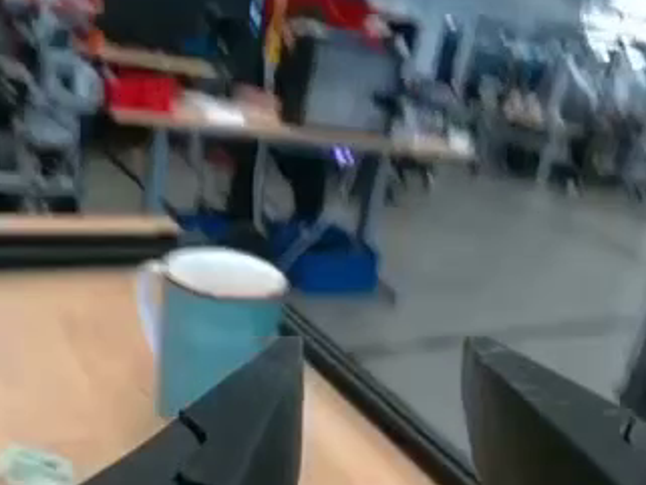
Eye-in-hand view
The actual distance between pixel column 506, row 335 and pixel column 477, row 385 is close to 3.08 meters.
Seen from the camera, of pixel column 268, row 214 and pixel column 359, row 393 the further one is pixel column 268, row 214.
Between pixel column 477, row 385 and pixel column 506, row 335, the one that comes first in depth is pixel column 477, row 385.
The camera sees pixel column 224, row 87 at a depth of 2.96 meters.
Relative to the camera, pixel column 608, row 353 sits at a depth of 3.07 meters.
